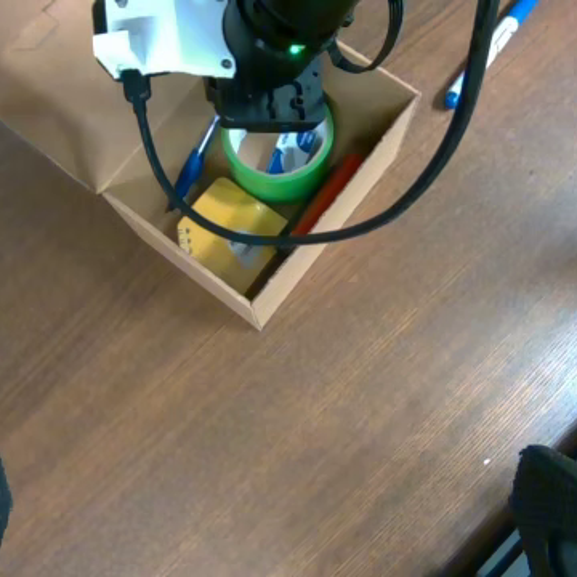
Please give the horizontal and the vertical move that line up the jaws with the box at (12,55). left by 7.2 inches / up by 2.4 inches
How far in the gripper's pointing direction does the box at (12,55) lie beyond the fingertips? 13.3 inches
